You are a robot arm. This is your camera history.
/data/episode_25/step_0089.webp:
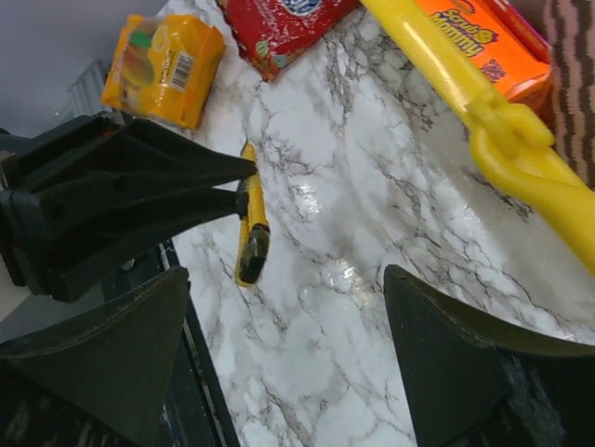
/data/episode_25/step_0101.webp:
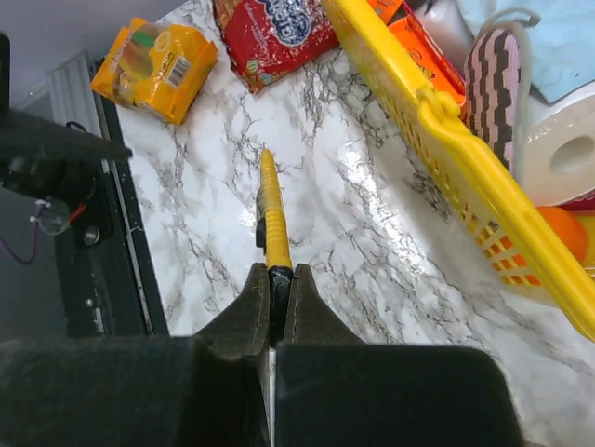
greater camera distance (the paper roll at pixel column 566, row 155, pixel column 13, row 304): pixel column 13, row 304
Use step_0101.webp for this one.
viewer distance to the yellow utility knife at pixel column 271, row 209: 0.17 metres
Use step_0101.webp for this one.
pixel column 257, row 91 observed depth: 0.53 metres
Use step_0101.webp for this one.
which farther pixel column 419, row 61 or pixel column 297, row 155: pixel column 297, row 155
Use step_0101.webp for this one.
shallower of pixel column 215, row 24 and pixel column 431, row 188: pixel column 431, row 188
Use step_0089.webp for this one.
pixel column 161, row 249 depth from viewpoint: 0.52 metres
